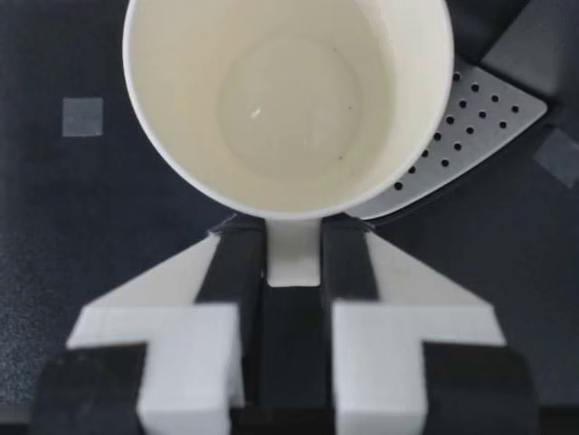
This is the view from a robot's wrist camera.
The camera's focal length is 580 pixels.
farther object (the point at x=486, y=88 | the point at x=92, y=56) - the point at x=92, y=56
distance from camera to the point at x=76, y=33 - 27.6 cm
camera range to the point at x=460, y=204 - 26.7 cm
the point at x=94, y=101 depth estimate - 27.3 cm
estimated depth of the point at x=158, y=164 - 27.0 cm
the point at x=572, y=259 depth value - 26.4 cm
